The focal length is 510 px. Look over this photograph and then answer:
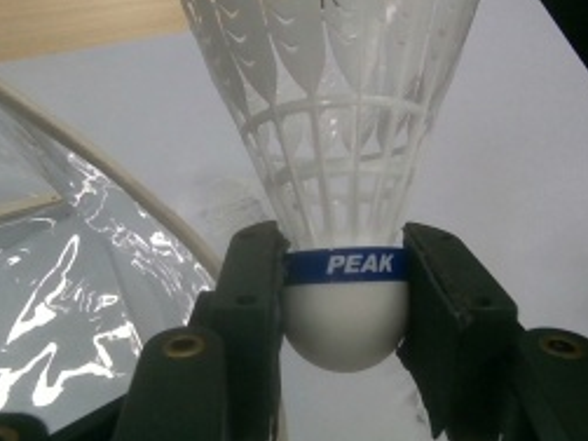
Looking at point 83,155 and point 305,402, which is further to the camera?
point 305,402

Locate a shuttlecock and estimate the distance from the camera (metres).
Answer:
(340,127), 0.075 metres

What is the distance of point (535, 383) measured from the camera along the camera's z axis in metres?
0.064

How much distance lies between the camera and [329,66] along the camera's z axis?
0.238 ft

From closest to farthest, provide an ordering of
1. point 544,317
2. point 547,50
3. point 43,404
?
point 43,404 < point 544,317 < point 547,50

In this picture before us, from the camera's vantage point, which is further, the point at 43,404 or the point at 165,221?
the point at 43,404

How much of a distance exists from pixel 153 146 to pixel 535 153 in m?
0.364

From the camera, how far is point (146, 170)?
14.84 inches

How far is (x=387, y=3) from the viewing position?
72 mm

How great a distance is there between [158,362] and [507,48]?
0.582 m

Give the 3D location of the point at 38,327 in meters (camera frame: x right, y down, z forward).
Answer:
(-0.160, 0.067, 0.314)

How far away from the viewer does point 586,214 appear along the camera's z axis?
49.2 centimetres

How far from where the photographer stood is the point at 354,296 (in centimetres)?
8.2

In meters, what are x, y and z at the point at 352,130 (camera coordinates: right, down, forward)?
(0.009, -0.013, 0.075)

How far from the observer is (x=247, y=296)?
0.077m

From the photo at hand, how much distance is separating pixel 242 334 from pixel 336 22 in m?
0.046

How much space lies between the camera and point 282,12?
0.070 meters

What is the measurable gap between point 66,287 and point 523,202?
1.294 ft
